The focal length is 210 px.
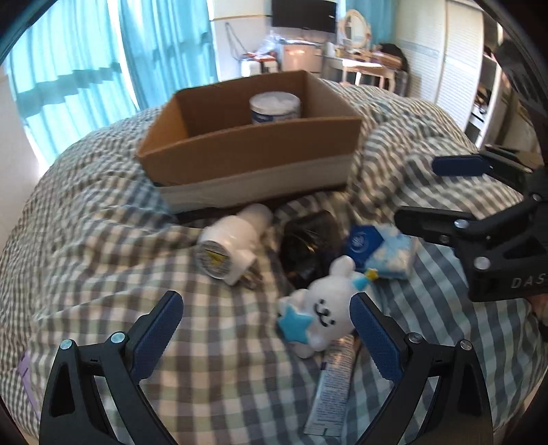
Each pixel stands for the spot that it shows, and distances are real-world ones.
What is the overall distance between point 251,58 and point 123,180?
1.94m

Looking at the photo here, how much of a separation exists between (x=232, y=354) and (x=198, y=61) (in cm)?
244.0

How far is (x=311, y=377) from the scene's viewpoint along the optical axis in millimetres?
122

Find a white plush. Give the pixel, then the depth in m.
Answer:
[325, 312], 0.125 m

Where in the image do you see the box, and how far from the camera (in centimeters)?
(250, 151), 17.5 centimeters

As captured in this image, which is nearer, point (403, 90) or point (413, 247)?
point (413, 247)

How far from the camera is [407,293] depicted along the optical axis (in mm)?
137

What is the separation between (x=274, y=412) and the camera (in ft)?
0.31

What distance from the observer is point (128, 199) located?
22.4cm

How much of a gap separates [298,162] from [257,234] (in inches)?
3.16

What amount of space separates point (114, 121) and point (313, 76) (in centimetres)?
170.0

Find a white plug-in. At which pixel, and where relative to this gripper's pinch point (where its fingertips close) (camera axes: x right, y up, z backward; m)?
[229, 245], offset (-0.026, 0.027, -0.022)

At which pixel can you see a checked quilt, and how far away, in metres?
[103, 240], 0.149 metres

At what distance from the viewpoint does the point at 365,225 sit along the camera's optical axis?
20.4 cm

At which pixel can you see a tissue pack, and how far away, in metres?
[387, 253], 0.160 metres

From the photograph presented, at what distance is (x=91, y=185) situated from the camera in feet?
0.73

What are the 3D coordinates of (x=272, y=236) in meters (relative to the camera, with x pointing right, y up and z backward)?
(0.007, -0.002, -0.215)

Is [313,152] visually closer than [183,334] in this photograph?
No

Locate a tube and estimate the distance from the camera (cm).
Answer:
(334, 387), 11.8 cm

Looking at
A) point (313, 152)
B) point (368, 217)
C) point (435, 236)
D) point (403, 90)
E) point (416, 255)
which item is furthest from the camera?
point (403, 90)

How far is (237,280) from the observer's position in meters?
0.17

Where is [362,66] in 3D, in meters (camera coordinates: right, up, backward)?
(0.670, 1.164, -0.997)

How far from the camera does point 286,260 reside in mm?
195
